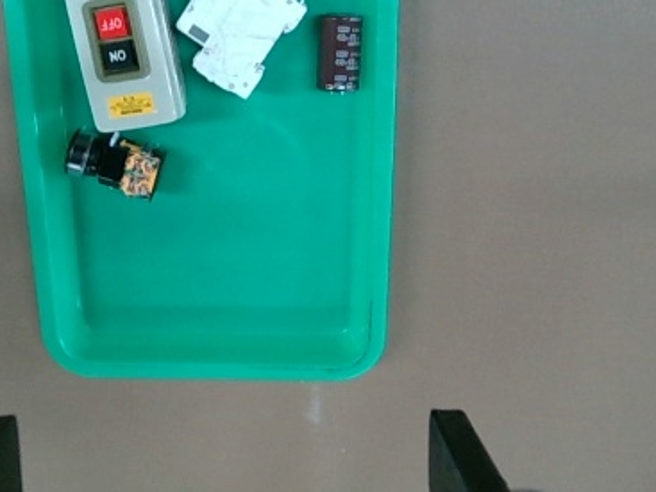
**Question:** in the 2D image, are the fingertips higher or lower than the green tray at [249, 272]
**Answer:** lower

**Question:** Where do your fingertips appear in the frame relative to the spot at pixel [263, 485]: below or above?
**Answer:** above

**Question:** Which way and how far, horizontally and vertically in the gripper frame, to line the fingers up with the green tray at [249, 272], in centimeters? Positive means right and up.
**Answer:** [-0.8, -5.6]

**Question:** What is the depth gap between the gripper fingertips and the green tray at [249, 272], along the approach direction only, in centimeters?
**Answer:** 37.5

